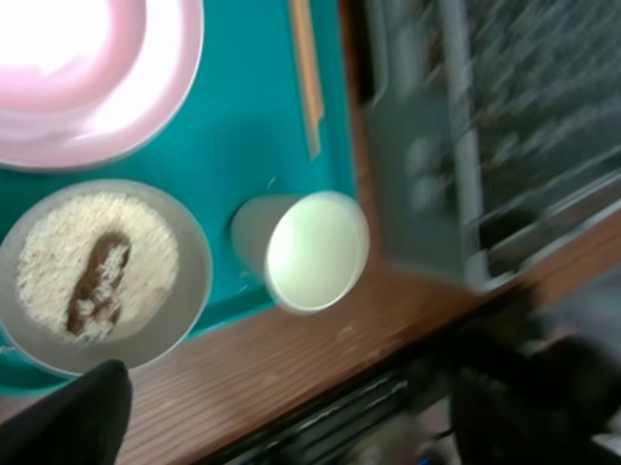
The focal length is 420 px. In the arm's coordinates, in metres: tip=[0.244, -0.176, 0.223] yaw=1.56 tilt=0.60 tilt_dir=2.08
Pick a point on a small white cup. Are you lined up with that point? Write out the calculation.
Small white cup: pixel (300, 234)
Where the gripper would land if it went straight down: (125, 236)
Error right in the picture: about 0.098 m
Error up in the picture: about 0.002 m
Picture right, in the arm's axes = (cos(yaw), sin(yaw)) = (cos(1.56), sin(1.56)) = (0.011, 1.000)
Picture up, in the arm's axes = (-sin(yaw), cos(yaw)) = (-1.000, 0.011)
Move = error right * picture right + error up * picture up = 0.098 * (0.011, 1.000) + 0.002 * (-1.000, 0.011) = (-0.001, 0.098) m
Target = tip + move = (0.244, -0.176) + (-0.001, 0.098) = (0.243, -0.078) m
Length of the move = sqrt((-0.001)^2 + 0.098^2) = 0.098 m
Lined up (within 0.02 m)? 0.098 >= 0.02, so no
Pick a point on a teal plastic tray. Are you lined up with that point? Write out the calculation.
Teal plastic tray: pixel (227, 156)
Where the gripper would land if it went straight down: (125, 236)
Error right in the picture: about 0.078 m
Error up in the picture: about 0.052 m
Picture right, in the arm's axes = (cos(yaw), sin(yaw)) = (cos(1.56), sin(1.56)) = (0.011, 1.000)
Picture up, in the arm's axes = (-sin(yaw), cos(yaw)) = (-1.000, 0.011)
Move = error right * picture right + error up * picture up = 0.078 * (0.011, 1.000) + 0.052 * (-1.000, 0.011) = (-0.051, 0.079) m
Target = tip + move = (0.244, -0.176) + (-0.051, 0.079) = (0.193, -0.097) m
Length of the move = sqrt((-0.051)^2 + 0.079^2) = 0.094 m
Lined up (within 0.02 m)? 0.094 >= 0.02, so no
